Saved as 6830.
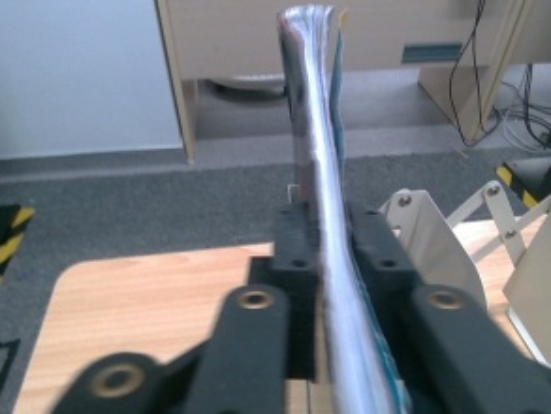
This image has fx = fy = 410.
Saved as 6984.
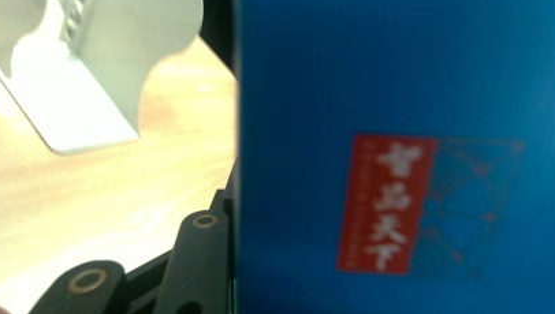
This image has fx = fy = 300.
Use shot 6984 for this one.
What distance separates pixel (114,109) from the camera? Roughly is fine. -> Approx. 0.3 m.
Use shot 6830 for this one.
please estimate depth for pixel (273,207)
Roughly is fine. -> Approx. 1.4 m.
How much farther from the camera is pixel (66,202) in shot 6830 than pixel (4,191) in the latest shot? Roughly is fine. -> 1.2 m.
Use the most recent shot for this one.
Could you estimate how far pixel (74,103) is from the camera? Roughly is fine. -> Approx. 0.3 m.
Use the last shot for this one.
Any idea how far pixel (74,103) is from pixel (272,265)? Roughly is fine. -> Approx. 0.3 m.
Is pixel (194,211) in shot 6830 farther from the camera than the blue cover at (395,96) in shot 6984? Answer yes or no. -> Yes.
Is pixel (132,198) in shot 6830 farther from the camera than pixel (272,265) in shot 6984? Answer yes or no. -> Yes.
